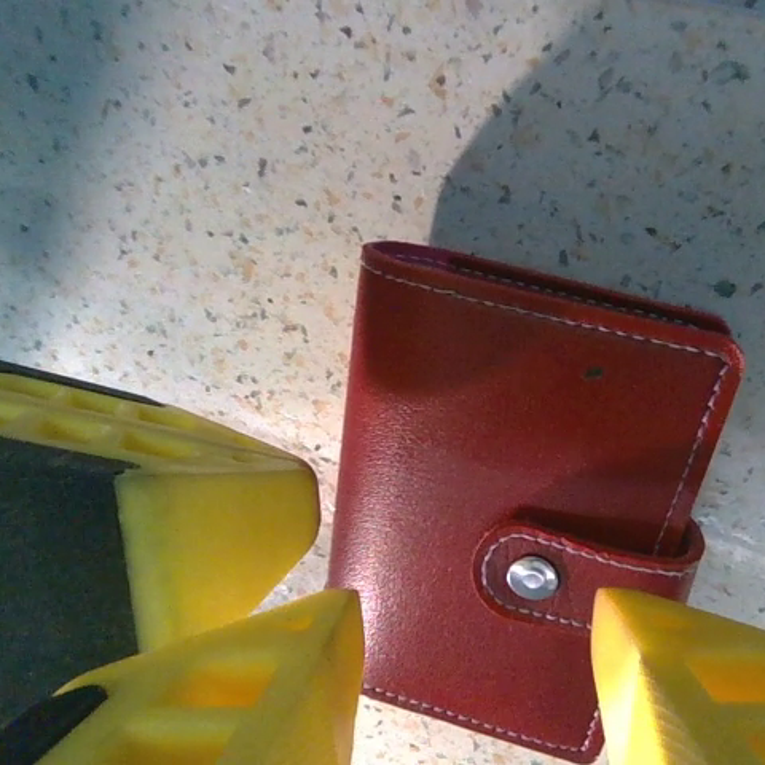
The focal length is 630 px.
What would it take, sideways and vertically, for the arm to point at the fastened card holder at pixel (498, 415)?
right by 0.2 inches / up by 0.7 inches
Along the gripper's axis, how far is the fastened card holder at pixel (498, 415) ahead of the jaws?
about 1.2 inches
